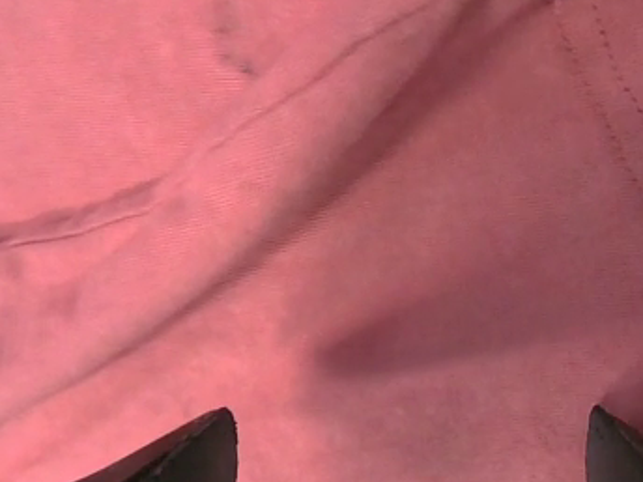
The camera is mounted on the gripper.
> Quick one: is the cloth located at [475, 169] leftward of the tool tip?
No
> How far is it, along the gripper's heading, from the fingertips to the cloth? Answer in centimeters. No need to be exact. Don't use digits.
Three centimetres
